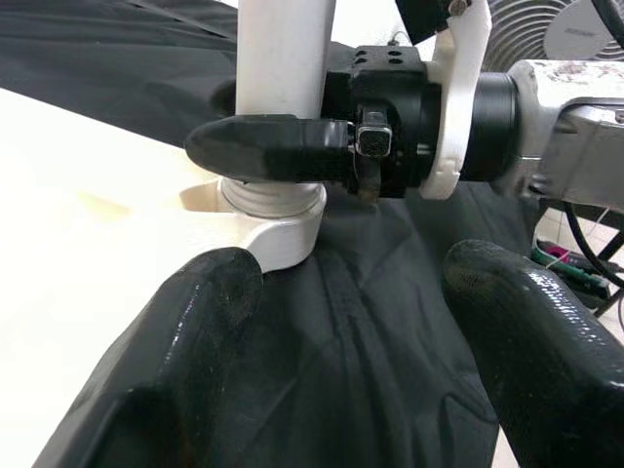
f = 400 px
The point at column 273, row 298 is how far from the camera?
19.3 centimeters
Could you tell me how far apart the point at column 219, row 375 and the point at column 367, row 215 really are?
19.5 centimeters
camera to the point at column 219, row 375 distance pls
7.3 centimeters
